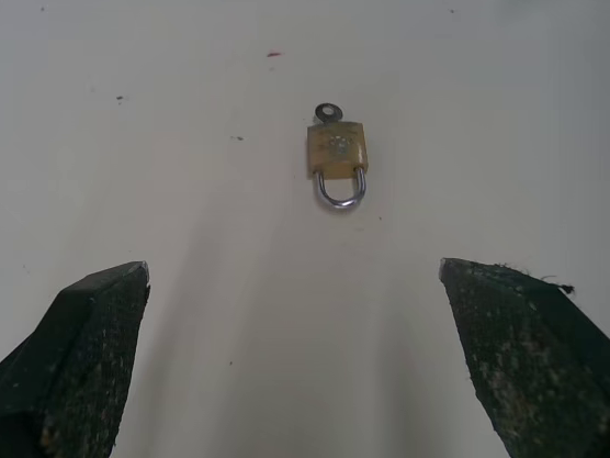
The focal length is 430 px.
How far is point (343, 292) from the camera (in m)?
0.150
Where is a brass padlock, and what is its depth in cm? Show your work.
Location: (336, 140)
Opposite edges: (308, 157), (365, 154)
Span in the image = sqrt((365 - 308)**2 + (157 - 154)**2) = 57 px
True span ~ 2.2 cm
Distance from the camera = focal length * true span / span in the image = 430 * 2.2 / 57 = 16.6 cm
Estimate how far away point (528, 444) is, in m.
0.071
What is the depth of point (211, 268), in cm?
16.3
